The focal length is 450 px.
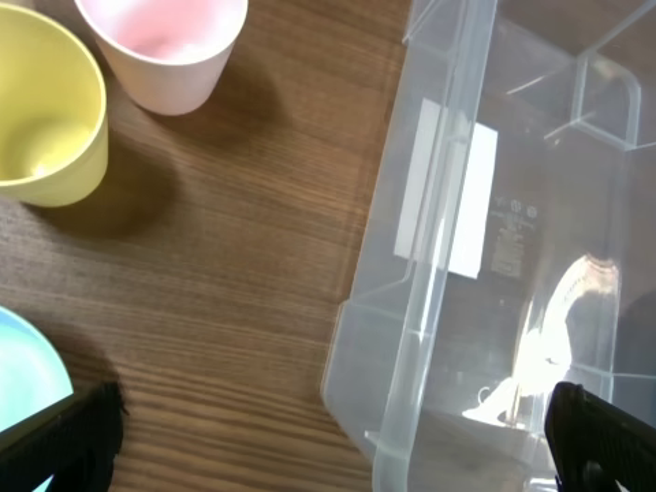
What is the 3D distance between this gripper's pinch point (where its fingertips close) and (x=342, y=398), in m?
0.182

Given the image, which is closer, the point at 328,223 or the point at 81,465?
the point at 81,465

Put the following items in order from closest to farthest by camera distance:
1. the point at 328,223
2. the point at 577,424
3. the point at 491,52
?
the point at 577,424 → the point at 328,223 → the point at 491,52

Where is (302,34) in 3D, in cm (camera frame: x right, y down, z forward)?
(-1.8, -15.0, 31.4)

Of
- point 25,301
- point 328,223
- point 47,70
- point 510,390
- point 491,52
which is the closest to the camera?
point 47,70

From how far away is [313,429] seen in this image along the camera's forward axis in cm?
27.8

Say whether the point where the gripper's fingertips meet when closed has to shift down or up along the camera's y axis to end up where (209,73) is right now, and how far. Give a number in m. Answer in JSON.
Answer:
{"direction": "up", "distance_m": 0.121}

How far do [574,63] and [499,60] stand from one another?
0.083m

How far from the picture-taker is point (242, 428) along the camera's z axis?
0.265m

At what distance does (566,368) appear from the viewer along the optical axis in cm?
34.3

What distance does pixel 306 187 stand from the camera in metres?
0.299

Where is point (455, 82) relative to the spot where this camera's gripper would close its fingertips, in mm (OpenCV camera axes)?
(54, -104, 93)

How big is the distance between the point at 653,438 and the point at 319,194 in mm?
249

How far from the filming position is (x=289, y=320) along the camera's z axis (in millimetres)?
283

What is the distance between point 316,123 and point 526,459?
0.288m

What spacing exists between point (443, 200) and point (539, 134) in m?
0.241

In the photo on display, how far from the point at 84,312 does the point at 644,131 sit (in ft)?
1.546

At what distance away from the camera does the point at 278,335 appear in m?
0.280

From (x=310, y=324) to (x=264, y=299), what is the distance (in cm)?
3.4

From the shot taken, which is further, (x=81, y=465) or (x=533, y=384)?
(x=533, y=384)

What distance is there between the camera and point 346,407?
263 mm

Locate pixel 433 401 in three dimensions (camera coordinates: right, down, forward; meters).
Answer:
(0.073, 0.107, 0.305)

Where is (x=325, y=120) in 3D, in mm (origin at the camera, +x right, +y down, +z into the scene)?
(-1, -87, 310)

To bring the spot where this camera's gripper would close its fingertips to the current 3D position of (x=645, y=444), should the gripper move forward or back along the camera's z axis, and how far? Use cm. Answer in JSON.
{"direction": "back", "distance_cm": 3.0}

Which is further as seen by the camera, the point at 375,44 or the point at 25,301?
the point at 375,44

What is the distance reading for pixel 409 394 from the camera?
0.156m

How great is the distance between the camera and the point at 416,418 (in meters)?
0.154
